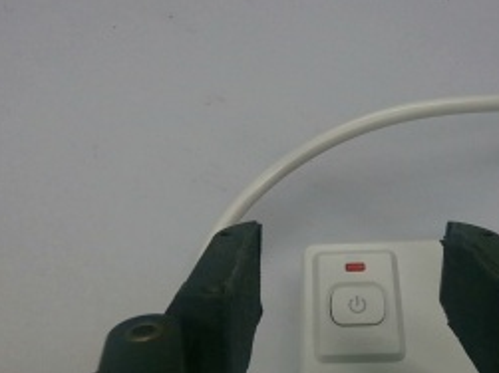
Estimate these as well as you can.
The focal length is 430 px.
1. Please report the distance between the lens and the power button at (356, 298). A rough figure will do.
6 in
